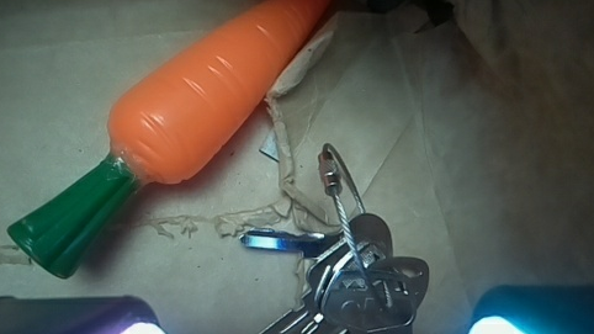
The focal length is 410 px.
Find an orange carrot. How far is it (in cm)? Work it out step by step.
Location: (174, 120)
Edge pixels: (144, 79), (216, 151)
Size in the image = √((216 − 144)² + (151 − 79)²) = 102 px
Physical size ≈ 2.6 cm
Depth = focal length × physical size / size in the image = 410 × 2.6 / 102 = 10.5 cm
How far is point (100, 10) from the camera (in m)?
0.127
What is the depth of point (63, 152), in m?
0.118
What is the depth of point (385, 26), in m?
0.145
